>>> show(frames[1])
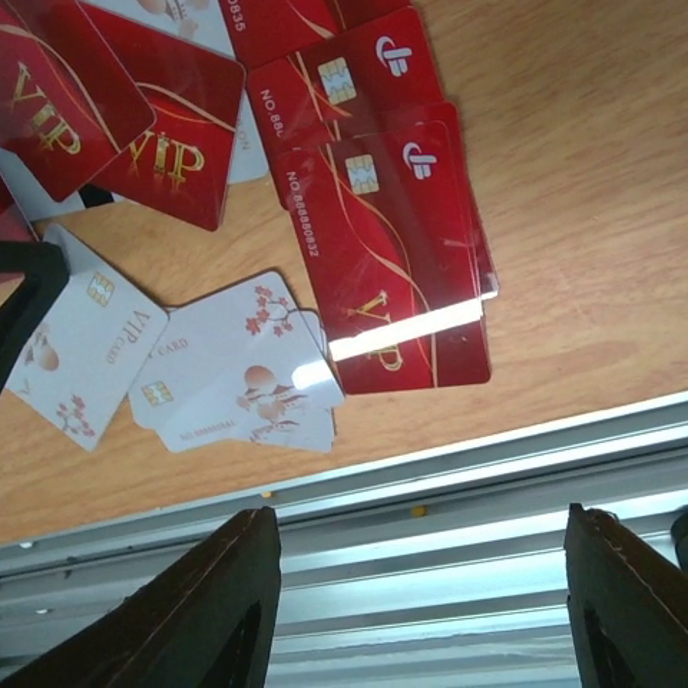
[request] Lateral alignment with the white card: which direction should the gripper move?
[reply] left
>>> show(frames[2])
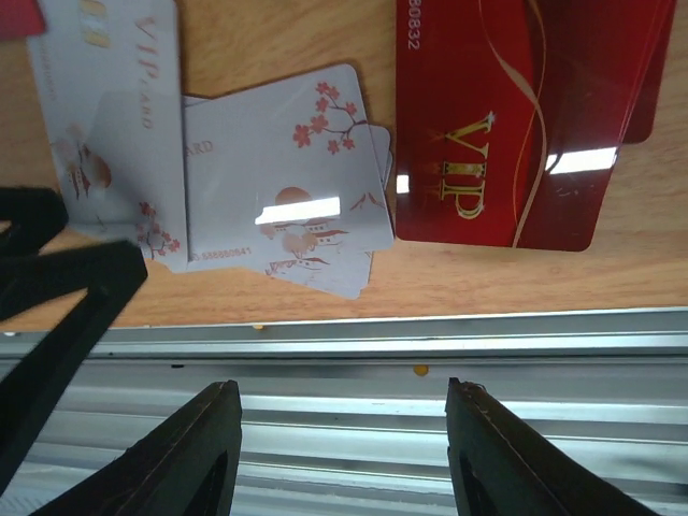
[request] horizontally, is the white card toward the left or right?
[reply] left
